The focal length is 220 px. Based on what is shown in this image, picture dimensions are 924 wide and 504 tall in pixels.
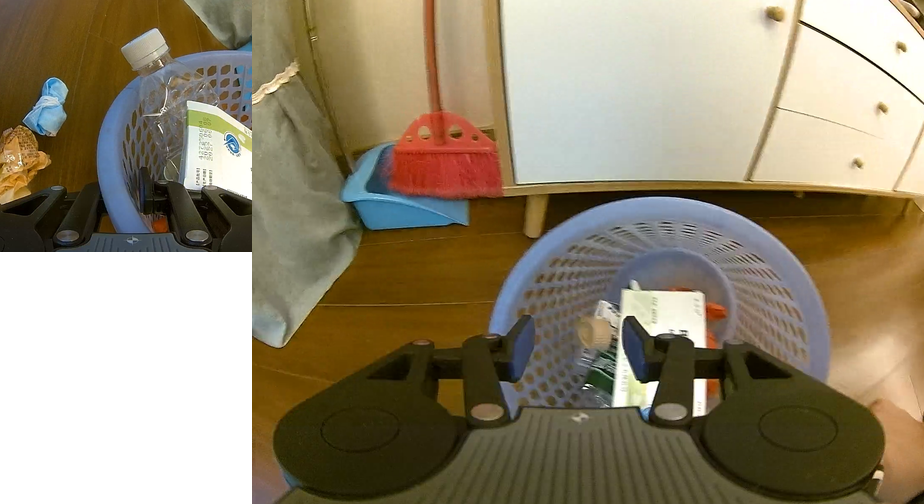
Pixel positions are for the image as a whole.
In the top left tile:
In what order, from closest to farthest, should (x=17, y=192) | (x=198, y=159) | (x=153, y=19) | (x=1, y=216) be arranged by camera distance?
(x=1, y=216) < (x=198, y=159) < (x=17, y=192) < (x=153, y=19)

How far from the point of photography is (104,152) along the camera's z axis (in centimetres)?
10.6

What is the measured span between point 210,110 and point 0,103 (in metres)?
0.201

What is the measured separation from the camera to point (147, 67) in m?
0.139

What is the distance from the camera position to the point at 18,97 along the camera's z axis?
22.0 centimetres

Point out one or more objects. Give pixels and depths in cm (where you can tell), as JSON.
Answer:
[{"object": "clear plastic bottle", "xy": [162, 92]}, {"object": "green-and-white tablet box", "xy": [235, 157], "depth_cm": 13.2}, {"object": "crumpled wrapper", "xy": [8, 166], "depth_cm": 18.2}, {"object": "blue face mask", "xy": [47, 107], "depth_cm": 21.2}]

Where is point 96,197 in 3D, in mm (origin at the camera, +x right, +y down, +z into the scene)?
(-12, 29, 87)

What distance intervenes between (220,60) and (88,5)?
0.247 m

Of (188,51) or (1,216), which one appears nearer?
(1,216)

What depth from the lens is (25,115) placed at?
220mm

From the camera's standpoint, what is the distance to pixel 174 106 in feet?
0.454

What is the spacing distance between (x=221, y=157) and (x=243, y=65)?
10.7 centimetres

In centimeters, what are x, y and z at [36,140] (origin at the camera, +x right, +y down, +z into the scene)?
(-9.2, 1.4, 21.3)

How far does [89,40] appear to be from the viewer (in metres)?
0.301

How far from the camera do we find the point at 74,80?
266mm

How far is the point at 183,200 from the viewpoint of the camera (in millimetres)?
81

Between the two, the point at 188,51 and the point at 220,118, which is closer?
the point at 220,118

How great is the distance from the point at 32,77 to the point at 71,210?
0.205 metres
